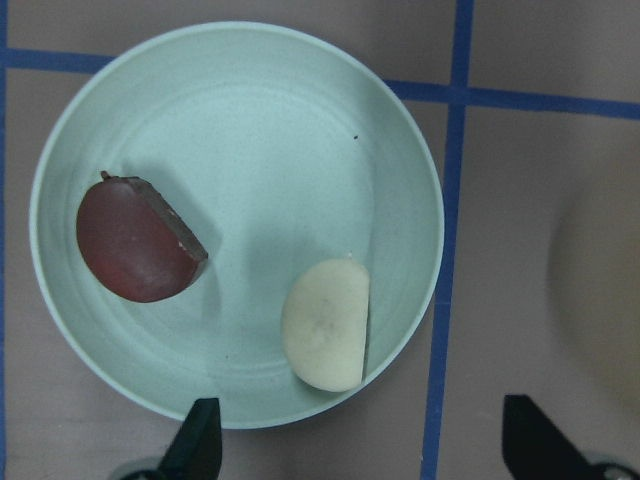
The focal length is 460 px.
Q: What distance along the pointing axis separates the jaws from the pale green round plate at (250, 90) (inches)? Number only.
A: 3.7
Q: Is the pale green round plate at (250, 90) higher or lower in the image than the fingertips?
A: higher
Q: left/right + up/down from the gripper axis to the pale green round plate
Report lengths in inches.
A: left by 2.0, up by 5.0
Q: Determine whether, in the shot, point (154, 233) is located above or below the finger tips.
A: above
